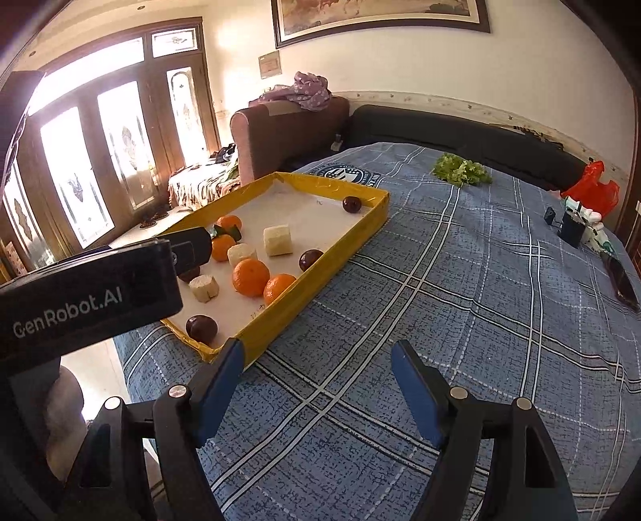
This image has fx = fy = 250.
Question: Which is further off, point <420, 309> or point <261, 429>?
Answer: point <420, 309>

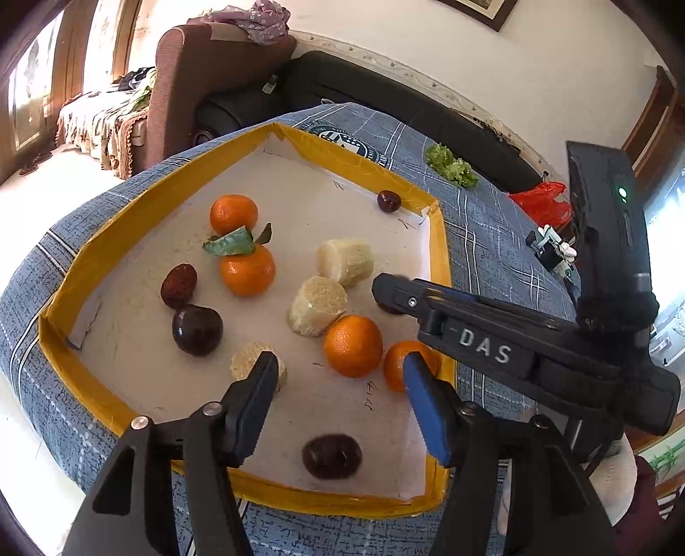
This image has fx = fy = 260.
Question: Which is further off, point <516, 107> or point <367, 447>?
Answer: point <516, 107>

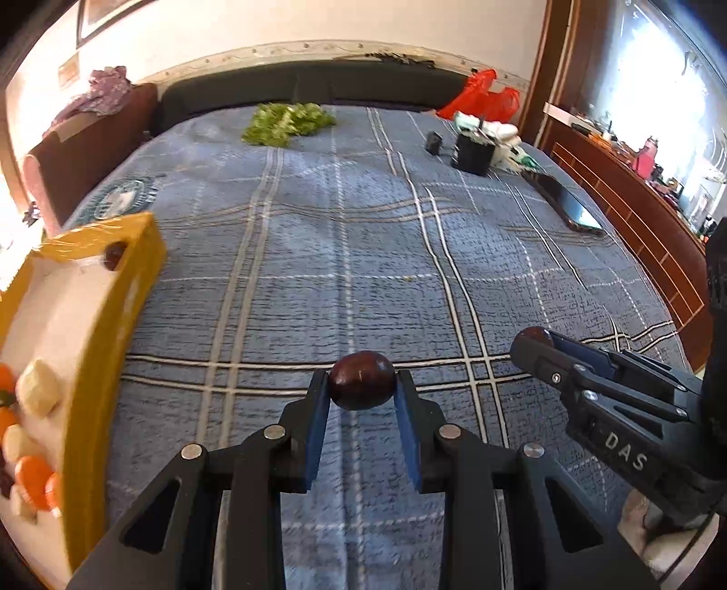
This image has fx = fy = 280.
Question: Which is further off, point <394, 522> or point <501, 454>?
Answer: point <394, 522>

